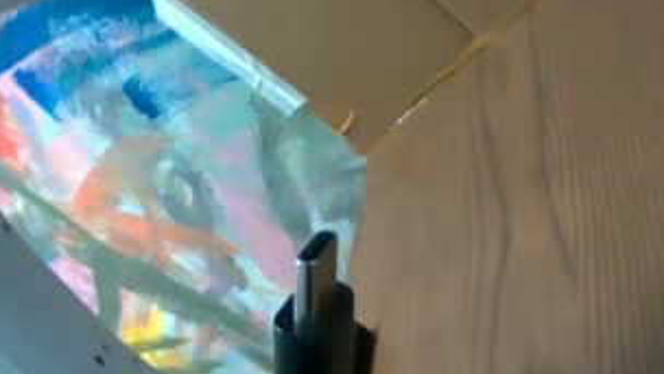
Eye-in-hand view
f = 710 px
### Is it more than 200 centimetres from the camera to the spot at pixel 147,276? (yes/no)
No.

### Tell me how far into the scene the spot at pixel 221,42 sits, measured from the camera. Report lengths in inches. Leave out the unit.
35.8

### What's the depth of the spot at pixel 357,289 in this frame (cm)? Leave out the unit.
71.9

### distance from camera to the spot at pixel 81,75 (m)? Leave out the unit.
0.975

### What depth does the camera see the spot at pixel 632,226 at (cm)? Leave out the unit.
45.1

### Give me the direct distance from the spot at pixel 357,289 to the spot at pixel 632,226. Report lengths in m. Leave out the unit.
0.324

